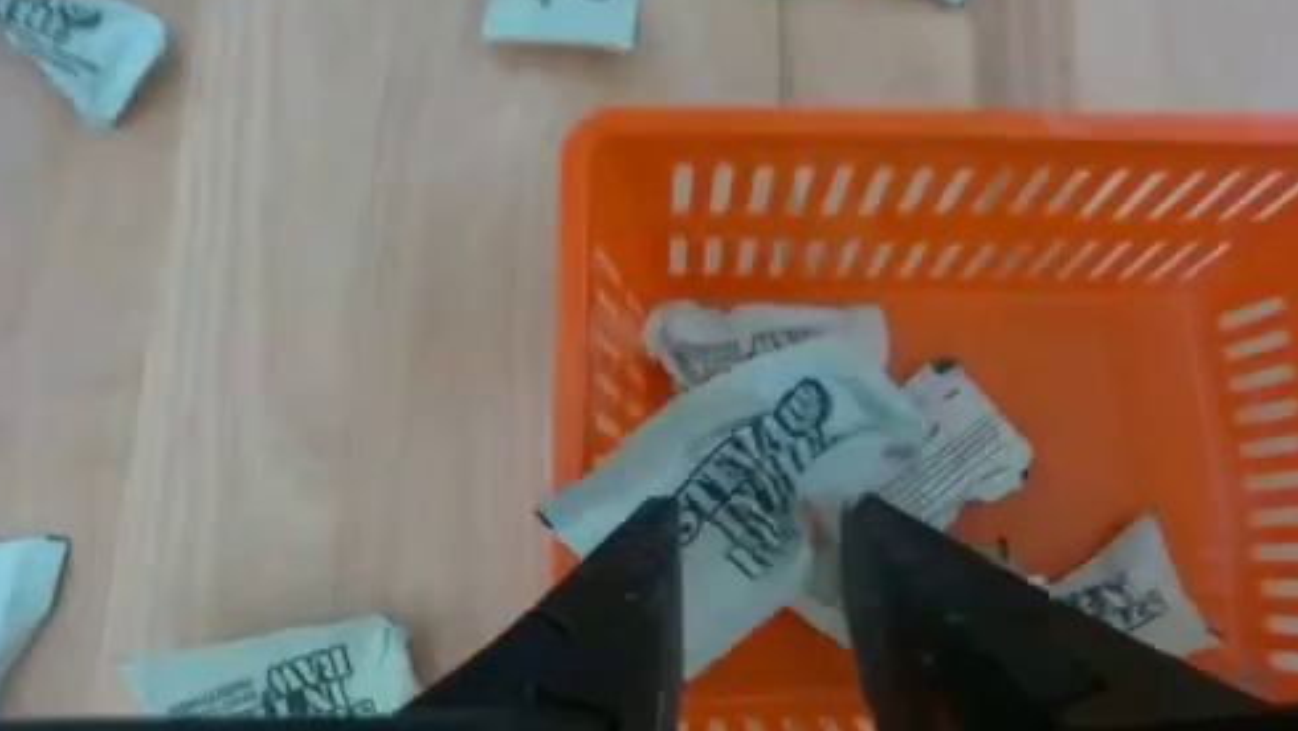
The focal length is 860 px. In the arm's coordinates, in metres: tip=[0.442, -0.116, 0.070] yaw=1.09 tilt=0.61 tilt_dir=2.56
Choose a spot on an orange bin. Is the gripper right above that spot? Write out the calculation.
Orange bin: at (1206, 284)
Going straight down, the gripper lands at: (743, 527)
Error right in the image ≈ 0.111 m
Error up in the image ≈ 0.056 m
Image right, in the arm's axes = (cos(yaw), sin(yaw)) = (cos(1.09), sin(1.09)) = (0.462, 0.887)
Image up, in the arm's axes = (-sin(yaw), cos(yaw)) = (-0.887, 0.462)
Move = error right × image right + error up × image up = 0.111 × (0.462, 0.887) + 0.056 × (-0.887, 0.462) = (0.002, 0.124) m
Goal = tip + move = (0.442, -0.116) + (0.002, 0.124) = (0.444, 0.008) m
Distance to move = √(0.002² + 0.124²) = 0.124 m
Lined up (within 0.02 m)? 0.124 ≥ 0.02, so no
